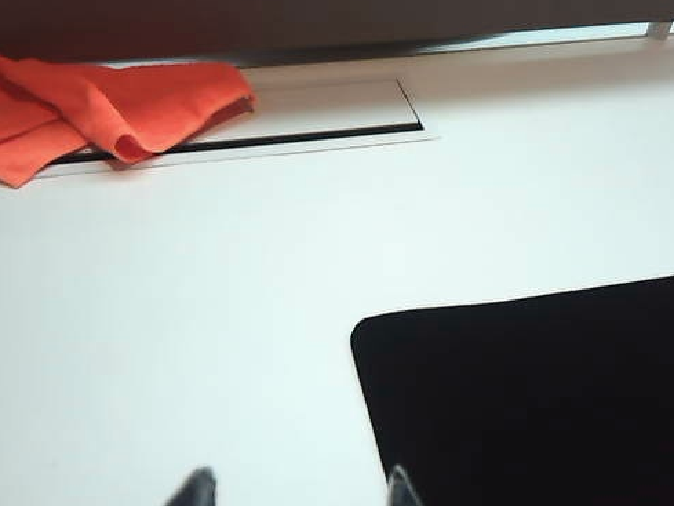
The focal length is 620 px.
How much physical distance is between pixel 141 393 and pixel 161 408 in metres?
0.02

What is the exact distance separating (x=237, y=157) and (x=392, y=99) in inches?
6.55

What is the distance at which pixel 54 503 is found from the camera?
1.013 feet

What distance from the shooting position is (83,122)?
0.52 meters

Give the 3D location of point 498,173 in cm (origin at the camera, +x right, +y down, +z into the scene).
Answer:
(13.2, -6.6, 50.7)

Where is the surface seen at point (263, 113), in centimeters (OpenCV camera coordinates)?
(-6.7, -12.7, 57.3)

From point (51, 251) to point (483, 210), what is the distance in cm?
30.9

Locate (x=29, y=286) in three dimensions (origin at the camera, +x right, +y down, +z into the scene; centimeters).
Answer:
(-19.8, 2.1, 41.4)

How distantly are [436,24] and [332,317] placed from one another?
36.9cm

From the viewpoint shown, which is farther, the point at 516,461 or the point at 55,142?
the point at 55,142

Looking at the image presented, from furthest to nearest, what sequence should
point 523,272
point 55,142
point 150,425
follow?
point 55,142, point 523,272, point 150,425

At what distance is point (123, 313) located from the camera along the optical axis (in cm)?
39.7

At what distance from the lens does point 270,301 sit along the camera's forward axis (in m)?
0.40

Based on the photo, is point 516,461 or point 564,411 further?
point 564,411

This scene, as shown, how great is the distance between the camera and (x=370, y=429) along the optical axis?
1.104ft

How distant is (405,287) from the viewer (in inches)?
16.25

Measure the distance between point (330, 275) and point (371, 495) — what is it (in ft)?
0.50

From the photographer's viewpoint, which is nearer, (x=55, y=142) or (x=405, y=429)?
(x=405, y=429)

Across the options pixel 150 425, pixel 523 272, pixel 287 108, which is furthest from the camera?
pixel 287 108

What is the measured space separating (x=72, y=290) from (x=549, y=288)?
31.1 cm

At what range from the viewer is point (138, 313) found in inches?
15.63

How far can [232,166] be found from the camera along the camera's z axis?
1.680 feet

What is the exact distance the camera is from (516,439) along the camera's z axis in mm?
327
